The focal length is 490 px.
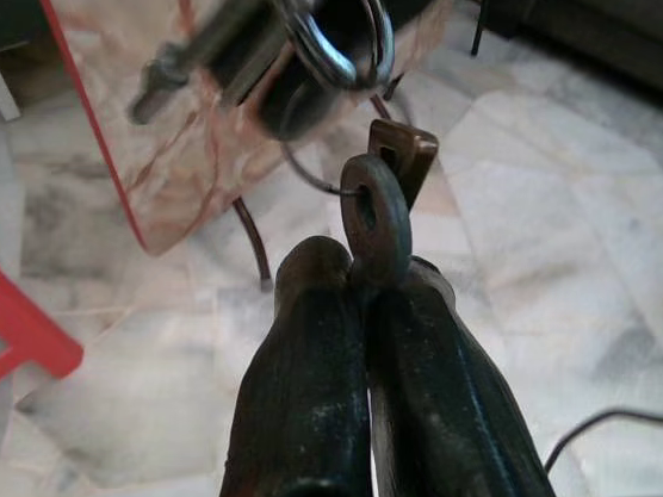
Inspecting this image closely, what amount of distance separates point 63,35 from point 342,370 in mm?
481

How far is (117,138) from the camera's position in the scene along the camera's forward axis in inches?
20.93

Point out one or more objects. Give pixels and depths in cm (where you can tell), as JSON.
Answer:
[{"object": "ring", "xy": [348, 38]}, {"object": "dark bronze key", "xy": [377, 210], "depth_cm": 7.5}]

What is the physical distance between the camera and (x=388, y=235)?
0.074 meters

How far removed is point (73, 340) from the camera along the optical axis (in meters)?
0.830

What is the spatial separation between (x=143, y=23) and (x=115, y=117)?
0.335ft

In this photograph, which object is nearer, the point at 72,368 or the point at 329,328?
the point at 329,328

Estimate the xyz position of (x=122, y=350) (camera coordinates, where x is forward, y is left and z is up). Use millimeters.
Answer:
(862, 375, -184)

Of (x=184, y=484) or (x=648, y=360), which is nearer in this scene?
(x=184, y=484)

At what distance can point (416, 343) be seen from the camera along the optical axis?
66mm

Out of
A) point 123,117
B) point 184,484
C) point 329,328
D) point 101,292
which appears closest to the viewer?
point 329,328

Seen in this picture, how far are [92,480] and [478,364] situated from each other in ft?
2.786

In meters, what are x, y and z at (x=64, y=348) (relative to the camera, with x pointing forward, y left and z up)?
(0.796, 0.443, -0.167)

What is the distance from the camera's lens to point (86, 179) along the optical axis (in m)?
1.083

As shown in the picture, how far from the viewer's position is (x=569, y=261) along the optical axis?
1092 millimetres

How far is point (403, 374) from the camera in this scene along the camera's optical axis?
64 millimetres

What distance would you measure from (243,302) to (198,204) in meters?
0.284

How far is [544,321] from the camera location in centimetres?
98.6
